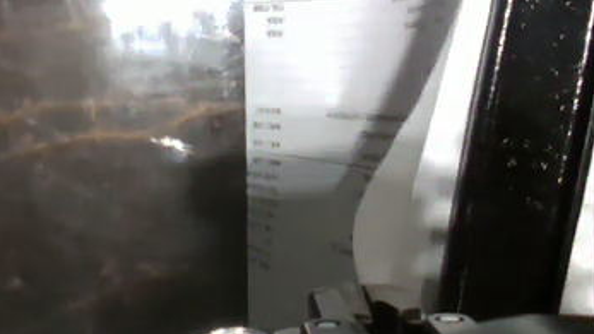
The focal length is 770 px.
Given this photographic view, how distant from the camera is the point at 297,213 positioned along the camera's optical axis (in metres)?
0.33

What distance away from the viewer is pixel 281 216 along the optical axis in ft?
1.07

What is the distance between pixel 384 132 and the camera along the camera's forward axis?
12.75 inches

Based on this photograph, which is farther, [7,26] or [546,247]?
[546,247]

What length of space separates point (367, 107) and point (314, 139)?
2.6cm

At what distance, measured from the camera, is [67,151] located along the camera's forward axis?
317mm

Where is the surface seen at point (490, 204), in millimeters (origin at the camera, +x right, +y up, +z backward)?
(78, -15, -326)

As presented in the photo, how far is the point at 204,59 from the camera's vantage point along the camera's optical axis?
318mm

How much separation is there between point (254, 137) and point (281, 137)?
0.01 meters

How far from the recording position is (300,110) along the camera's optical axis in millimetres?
322

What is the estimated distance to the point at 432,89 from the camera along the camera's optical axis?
0.32 m

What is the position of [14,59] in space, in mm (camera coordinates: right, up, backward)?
(-116, 44, -309)

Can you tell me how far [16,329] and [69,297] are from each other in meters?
0.03

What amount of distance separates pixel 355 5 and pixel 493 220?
0.341 feet

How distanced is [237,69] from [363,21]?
0.06 metres

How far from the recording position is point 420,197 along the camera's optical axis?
328mm

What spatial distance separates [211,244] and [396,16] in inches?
4.80

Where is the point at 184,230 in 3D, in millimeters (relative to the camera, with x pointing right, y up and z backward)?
(-48, -27, -327)

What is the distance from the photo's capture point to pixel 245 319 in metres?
0.33
